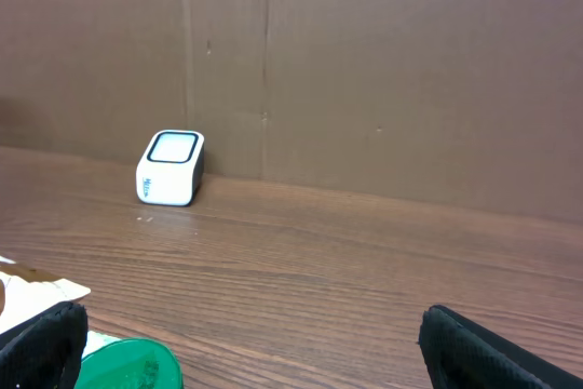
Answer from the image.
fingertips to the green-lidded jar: left: 7.0 cm, then down: 10.0 cm, then forward: 6.8 cm
